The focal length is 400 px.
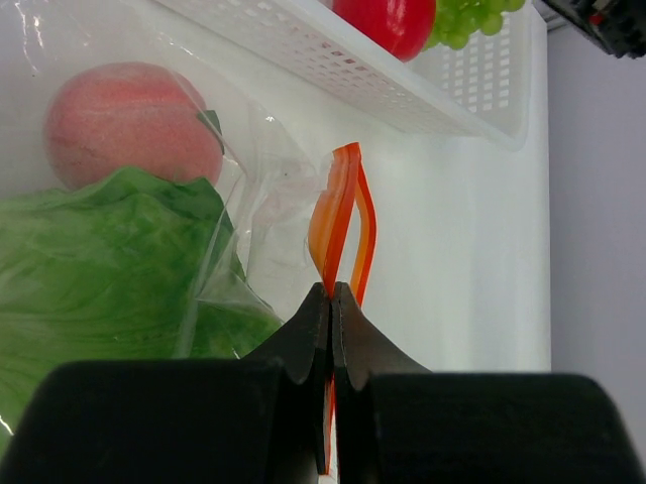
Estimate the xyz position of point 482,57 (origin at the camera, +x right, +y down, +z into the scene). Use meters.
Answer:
(0.149, -0.179, 0.377)

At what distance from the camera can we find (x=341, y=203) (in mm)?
140

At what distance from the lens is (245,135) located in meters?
0.276

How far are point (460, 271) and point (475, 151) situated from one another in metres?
0.159

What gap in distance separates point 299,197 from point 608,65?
0.674 m

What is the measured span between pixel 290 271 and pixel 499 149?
15.83 inches

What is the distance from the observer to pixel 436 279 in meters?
0.429

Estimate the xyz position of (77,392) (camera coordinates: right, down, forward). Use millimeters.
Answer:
(-21, 13, 32)

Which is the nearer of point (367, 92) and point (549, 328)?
point (367, 92)

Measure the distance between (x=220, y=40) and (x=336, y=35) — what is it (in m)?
0.107

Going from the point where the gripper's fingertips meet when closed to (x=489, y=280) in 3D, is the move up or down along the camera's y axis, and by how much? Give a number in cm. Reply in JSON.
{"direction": "down", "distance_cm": 3.1}

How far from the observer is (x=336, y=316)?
4.36 inches

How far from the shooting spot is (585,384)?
34 mm

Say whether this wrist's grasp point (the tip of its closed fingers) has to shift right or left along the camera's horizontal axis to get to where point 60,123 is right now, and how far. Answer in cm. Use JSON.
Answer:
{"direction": "left", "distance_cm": 12.9}

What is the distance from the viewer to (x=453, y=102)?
26.9cm

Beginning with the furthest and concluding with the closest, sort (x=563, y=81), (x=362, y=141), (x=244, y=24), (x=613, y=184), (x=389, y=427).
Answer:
(x=563, y=81) > (x=613, y=184) > (x=362, y=141) > (x=244, y=24) > (x=389, y=427)

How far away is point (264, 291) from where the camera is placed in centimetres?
27.8

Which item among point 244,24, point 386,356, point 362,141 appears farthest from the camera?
point 362,141

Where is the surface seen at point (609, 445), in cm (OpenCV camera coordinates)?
(2.2, 1.6, 3.0)

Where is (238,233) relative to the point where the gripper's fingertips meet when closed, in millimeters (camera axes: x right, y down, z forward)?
(-62, -25, 119)

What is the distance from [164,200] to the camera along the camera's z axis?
7.29 inches

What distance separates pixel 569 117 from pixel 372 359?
2.595 feet

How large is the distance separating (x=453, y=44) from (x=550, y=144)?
485 mm

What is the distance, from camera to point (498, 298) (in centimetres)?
52.9

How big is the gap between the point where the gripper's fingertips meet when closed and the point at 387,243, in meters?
0.232

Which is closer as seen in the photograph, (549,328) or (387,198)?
(387,198)
